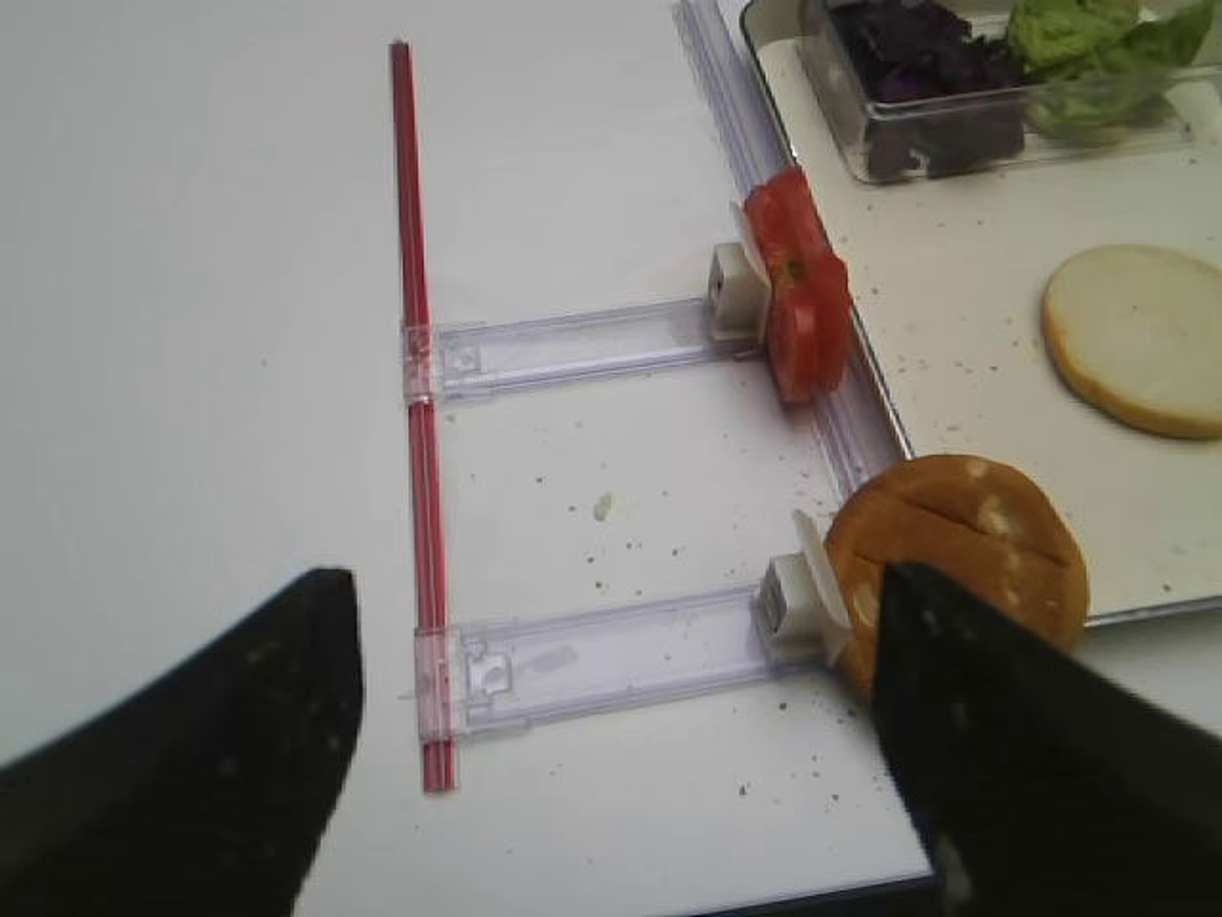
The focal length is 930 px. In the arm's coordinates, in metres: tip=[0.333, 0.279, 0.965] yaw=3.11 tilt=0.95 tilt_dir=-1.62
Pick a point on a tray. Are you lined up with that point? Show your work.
Tray: at (953, 342)
Spot straight below the gripper: (600, 868)
Gap right in the image ≈ 0.153 m
Gap up in the image ≈ 0.202 m
Image right, in the arm's axes = (cos(yaw), sin(yaw)) = (cos(3.11), sin(3.11)) = (-1.000, 0.032)
Image up, in the arm's axes = (-sin(yaw), cos(yaw)) = (-0.032, -1.000)
Move = gap right * image right + gap up * image up = 0.153 * (-1.000, 0.032) + 0.202 * (-0.032, -1.000) = (-0.159, -0.197) m
Target = tip + move = (0.333, 0.279) + (-0.159, -0.197) = (0.174, 0.082) m
Distance to move = sqrt((-0.159)^2 + (-0.197)^2) = 0.253 m
Lined up (within 0.02 m)? 0.253 >= 0.02, so no
